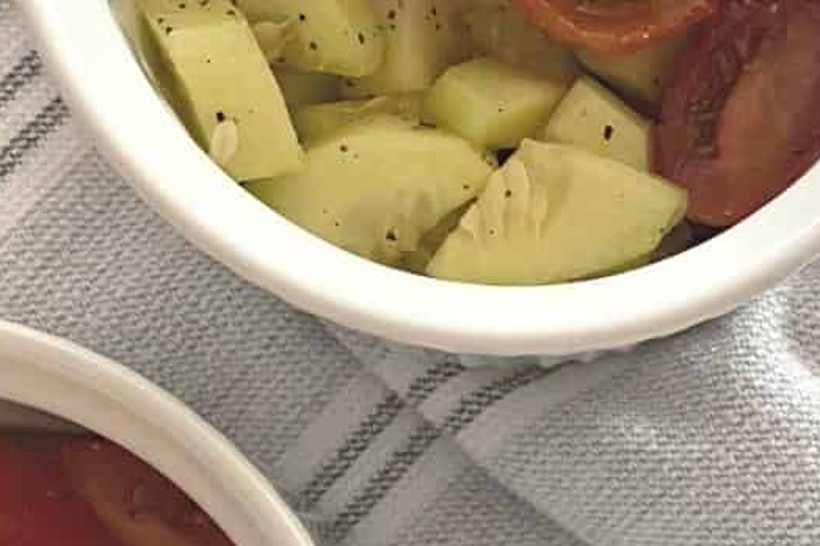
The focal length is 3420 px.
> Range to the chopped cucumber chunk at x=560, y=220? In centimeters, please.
About 32.4 centimeters
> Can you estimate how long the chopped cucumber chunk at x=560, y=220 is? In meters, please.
About 0.025 meters
